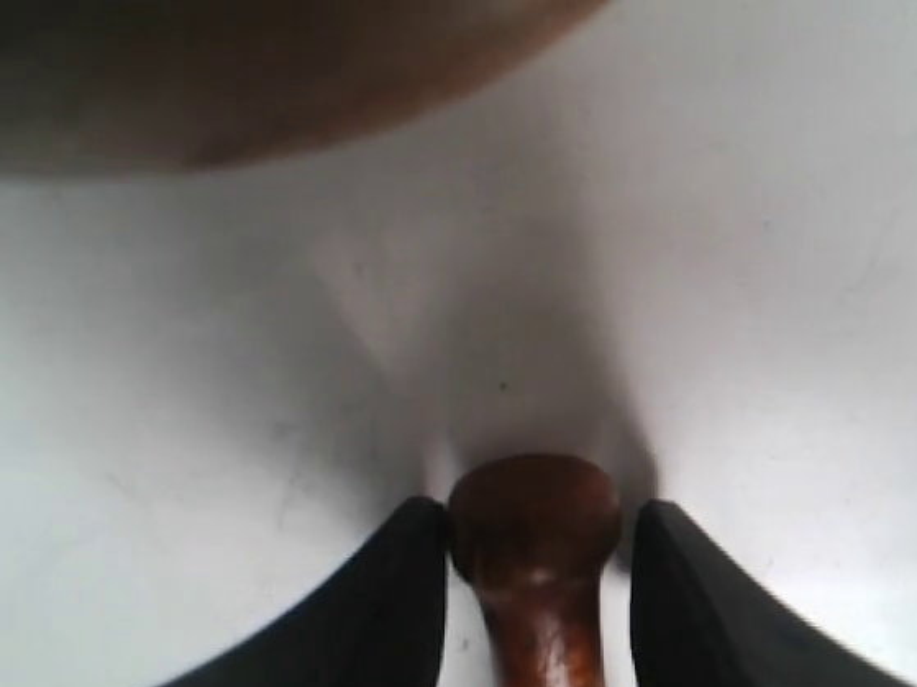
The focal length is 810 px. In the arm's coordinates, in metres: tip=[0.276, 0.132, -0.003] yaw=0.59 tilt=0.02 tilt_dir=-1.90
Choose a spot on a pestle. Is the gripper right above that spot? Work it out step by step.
Pestle: at (540, 517)
Going straight down, the gripper lands at: (533, 588)
Offset right in the image ≈ 0.001 m
Offset up in the image ≈ 0.015 m
Image right, in the arm's axes = (cos(yaw), sin(yaw)) = (cos(0.59), sin(0.59)) = (0.831, 0.556)
Image up, in the arm's axes = (-sin(yaw), cos(yaw)) = (-0.556, 0.831)
Move = offset right × image right + offset up × image up = 0.001 × (0.831, 0.556) + 0.015 × (-0.556, 0.831) = (-0.008, 0.013) m
New position = tip + move = (0.276, 0.132) + (-0.008, 0.013) = (0.268, 0.145) m
Length of the move = √((-0.008)² + 0.013²) = 0.015 m
Lined up (within 0.02 m)? 0.015 < 0.02, so yes
